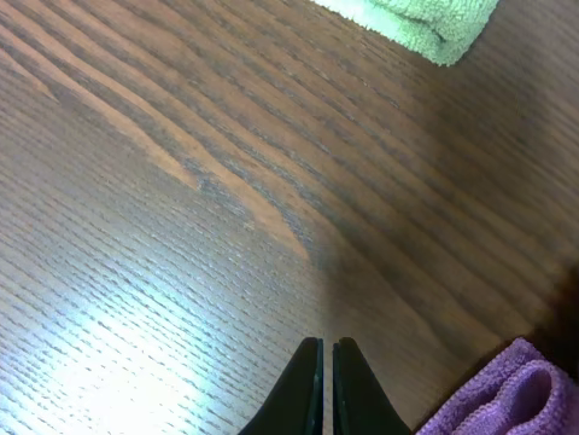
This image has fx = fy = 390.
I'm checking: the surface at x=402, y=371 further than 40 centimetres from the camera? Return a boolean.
false
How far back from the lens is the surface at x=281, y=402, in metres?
Roughly 0.063 metres from the viewpoint.
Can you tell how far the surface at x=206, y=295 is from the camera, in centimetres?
17.8 centimetres.
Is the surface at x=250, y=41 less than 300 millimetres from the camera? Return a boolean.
true
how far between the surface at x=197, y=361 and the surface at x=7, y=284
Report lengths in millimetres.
The distance is about 87 millimetres.
